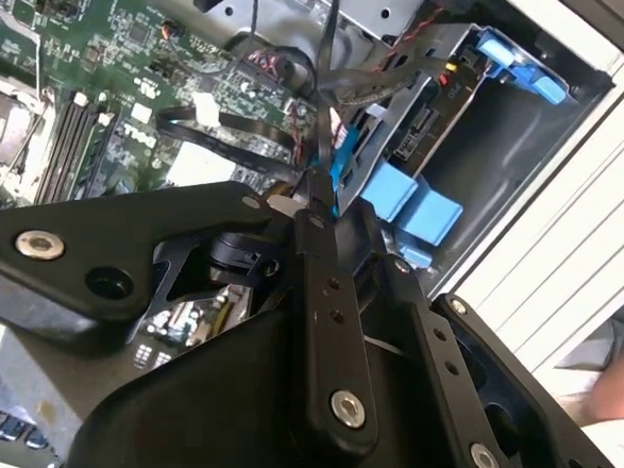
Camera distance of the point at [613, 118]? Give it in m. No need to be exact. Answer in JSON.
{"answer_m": 0.35}
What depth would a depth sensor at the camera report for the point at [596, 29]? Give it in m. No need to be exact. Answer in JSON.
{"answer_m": 0.17}
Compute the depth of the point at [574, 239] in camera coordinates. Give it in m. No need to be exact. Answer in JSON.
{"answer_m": 0.40}
